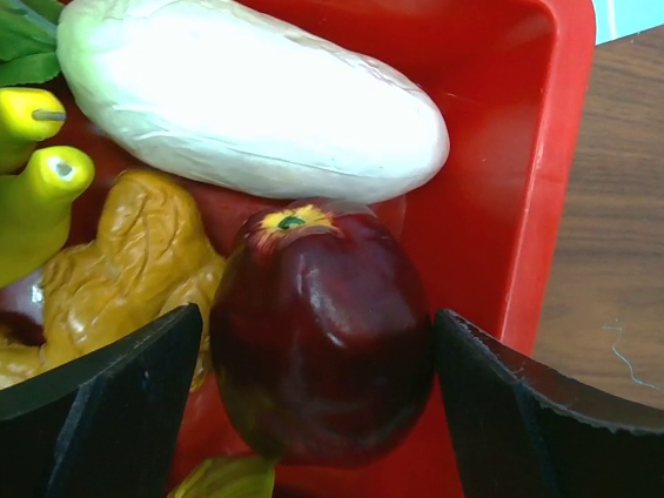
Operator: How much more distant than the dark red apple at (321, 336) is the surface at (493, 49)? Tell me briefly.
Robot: The surface at (493, 49) is 2.8 cm farther back.
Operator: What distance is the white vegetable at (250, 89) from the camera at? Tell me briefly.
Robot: Looks like 12.9 cm.
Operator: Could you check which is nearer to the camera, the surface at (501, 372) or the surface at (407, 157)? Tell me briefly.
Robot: Should be the surface at (501, 372).
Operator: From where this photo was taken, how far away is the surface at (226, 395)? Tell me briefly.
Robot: Close to 13.8 cm.
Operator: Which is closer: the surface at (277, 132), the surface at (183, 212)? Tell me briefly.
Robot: The surface at (277, 132) is nearer the lens.
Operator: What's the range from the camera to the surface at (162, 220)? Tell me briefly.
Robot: Approximately 15.5 cm.
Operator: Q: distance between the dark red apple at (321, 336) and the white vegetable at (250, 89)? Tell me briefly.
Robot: I'd say 7.1 cm.
